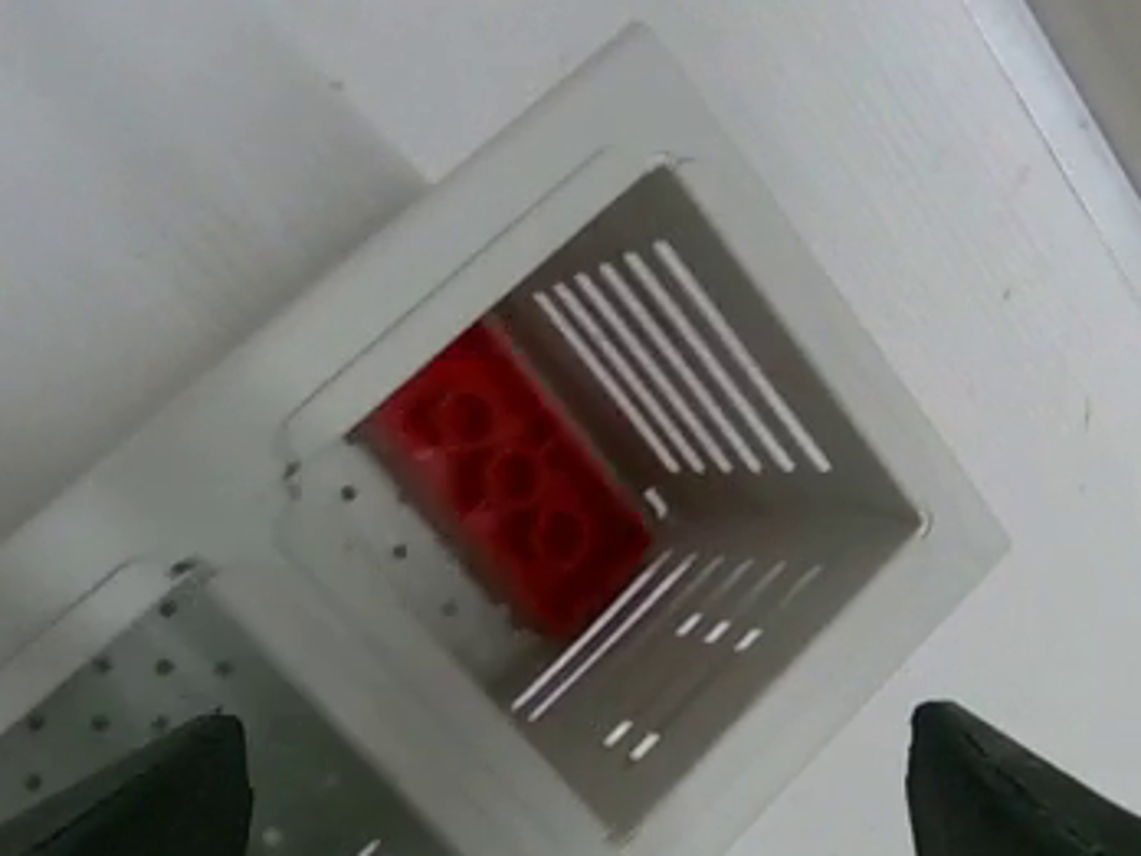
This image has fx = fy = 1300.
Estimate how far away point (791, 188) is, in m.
0.350
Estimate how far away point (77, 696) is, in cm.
26.9
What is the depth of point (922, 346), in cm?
36.8
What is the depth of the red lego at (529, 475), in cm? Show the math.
Physical size ≈ 3.1 cm
Edges: (458, 531), (574, 441)
Apparent size = √((574 − 458)² + (531 − 441)²) = 147 px
Depth = focal length × physical size / apparent size = 1300 × 3.1 / 147 = 27.4 cm
